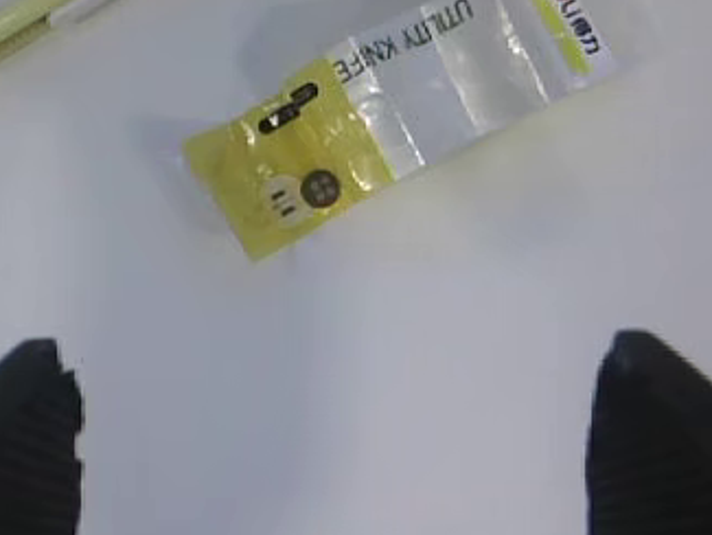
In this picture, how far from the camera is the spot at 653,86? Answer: 30.0 cm
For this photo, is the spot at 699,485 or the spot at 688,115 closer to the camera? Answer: the spot at 699,485
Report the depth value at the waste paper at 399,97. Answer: 27.5 cm
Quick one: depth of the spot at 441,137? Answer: 27.8 cm
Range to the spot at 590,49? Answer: 27.6 cm
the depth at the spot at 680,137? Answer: 30.1 cm
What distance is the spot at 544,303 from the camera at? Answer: 30.5 cm
